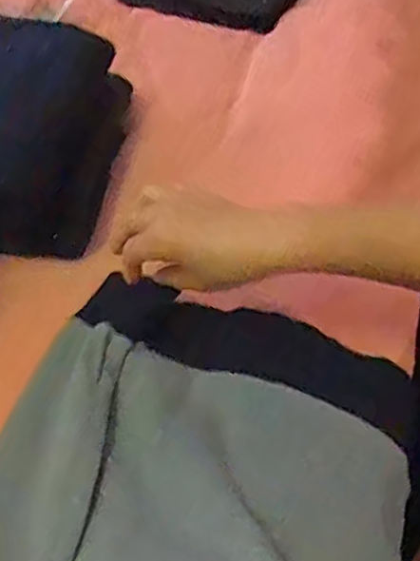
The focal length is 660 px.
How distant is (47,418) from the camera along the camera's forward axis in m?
0.501

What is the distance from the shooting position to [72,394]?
0.514 meters

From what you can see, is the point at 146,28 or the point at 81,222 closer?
the point at 81,222

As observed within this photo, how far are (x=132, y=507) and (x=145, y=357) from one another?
0.399 ft

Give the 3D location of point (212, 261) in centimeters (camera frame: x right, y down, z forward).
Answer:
(0.1, -1.3, 44.6)

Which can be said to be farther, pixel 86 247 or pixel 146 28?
pixel 146 28

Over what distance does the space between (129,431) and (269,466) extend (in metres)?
0.108

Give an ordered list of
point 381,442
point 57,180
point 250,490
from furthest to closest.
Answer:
point 57,180, point 381,442, point 250,490

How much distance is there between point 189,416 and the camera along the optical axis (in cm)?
49.7

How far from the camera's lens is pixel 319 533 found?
0.456 metres

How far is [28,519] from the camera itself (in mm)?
453

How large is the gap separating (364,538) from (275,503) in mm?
67

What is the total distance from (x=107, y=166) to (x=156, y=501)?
1.024ft

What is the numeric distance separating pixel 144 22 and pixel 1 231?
0.370m

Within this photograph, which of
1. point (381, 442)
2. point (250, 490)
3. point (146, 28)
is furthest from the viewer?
point (146, 28)

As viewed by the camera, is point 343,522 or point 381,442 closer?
point 343,522

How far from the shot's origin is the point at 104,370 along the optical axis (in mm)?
527

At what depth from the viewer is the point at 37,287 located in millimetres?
618

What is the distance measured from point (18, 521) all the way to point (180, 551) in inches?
4.59

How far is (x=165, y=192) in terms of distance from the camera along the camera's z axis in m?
0.492

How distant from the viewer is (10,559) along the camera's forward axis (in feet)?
1.425

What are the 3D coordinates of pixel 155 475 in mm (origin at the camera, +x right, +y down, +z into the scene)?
(-40, 141, 472)

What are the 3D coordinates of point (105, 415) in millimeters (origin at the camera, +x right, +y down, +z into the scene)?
(-81, 104, 507)
